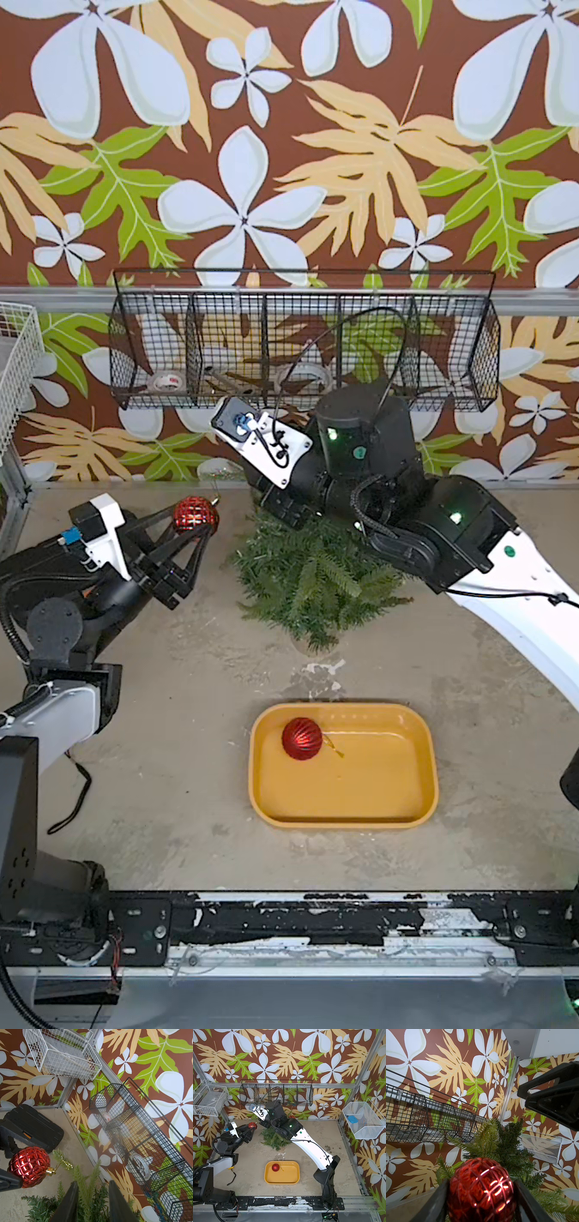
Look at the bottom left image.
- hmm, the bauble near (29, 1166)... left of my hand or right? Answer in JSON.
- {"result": "left"}
